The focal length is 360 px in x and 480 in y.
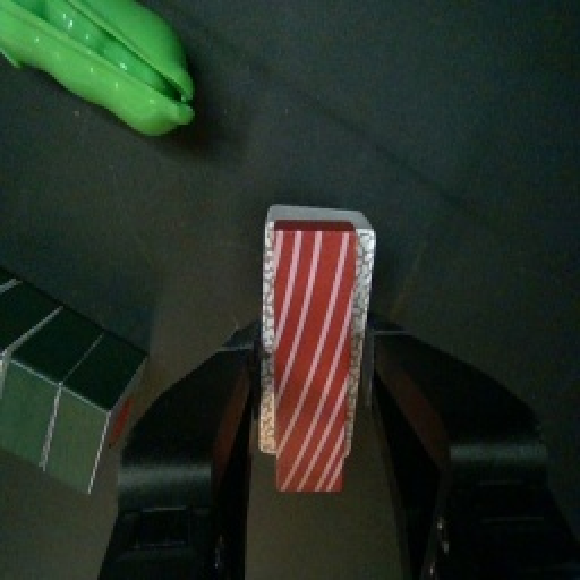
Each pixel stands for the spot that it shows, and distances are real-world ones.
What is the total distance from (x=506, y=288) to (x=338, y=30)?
11.1cm

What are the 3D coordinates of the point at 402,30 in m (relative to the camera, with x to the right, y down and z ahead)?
(0.043, -0.075, 0.137)

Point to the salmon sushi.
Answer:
(316,343)

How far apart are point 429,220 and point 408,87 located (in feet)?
0.139

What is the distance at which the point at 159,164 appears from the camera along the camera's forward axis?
6.10 inches

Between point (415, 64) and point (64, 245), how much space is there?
0.167m

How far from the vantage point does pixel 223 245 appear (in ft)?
0.530

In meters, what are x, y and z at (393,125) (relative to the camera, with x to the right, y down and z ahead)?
(0.042, -0.050, 0.146)

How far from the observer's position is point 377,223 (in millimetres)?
155

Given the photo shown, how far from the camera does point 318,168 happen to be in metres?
0.151

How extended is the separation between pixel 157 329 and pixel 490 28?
172 millimetres

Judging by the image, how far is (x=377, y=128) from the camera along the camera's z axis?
0.146 m

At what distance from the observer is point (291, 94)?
14.5 centimetres

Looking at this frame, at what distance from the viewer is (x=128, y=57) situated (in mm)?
120

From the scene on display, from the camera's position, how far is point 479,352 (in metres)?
0.166
